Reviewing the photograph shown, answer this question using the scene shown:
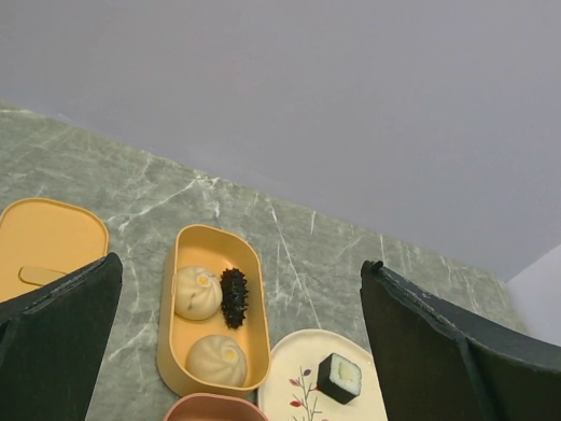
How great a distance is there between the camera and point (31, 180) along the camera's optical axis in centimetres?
44.6

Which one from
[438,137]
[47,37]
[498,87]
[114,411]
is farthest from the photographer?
[438,137]

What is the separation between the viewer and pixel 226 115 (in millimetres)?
578

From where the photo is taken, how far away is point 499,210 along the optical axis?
79.2 centimetres

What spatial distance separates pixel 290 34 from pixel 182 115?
17.5cm

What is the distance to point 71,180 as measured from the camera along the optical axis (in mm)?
476

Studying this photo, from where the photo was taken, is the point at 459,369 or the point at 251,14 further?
the point at 251,14

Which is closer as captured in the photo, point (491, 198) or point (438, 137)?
point (438, 137)

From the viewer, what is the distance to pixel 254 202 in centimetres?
64.2

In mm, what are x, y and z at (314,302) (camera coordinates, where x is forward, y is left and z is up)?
(558, -45, -121)

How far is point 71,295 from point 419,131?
61.6 cm

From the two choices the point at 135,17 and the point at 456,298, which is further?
the point at 456,298

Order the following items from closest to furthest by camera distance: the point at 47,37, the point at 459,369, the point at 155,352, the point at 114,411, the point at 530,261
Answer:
the point at 459,369 → the point at 114,411 → the point at 155,352 → the point at 47,37 → the point at 530,261

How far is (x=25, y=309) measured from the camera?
91 mm

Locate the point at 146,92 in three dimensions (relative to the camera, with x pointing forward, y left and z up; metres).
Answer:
(0.535, 0.172, 0.153)

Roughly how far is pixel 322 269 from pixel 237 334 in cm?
20.4

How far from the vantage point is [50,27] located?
1.527ft

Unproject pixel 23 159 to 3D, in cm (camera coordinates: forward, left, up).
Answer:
(45.8, 29.1, 5.7)

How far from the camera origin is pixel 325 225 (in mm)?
703

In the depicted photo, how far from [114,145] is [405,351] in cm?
53.4

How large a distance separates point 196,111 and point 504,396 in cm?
54.7

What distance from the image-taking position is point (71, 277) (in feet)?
0.383
